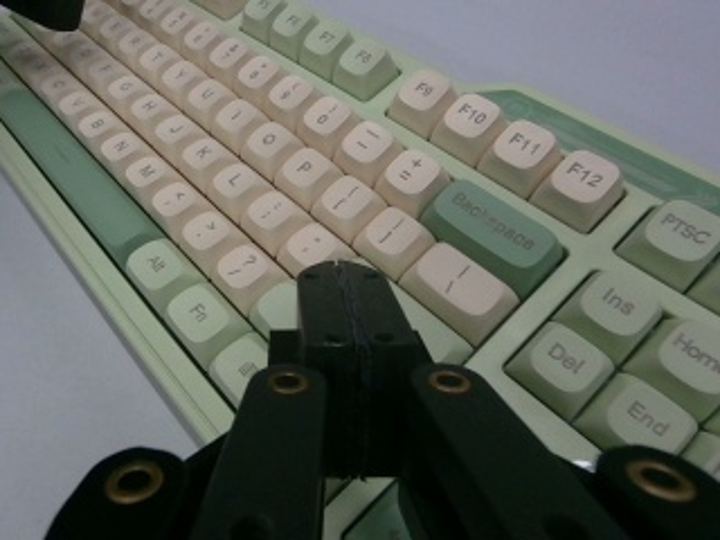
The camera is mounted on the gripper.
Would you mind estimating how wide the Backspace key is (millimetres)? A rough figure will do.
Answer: Probably around 18 millimetres.
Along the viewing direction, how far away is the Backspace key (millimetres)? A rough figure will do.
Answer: The camera is 131 millimetres from the Backspace key.
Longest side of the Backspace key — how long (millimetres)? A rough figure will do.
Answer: Looks like 35 millimetres.
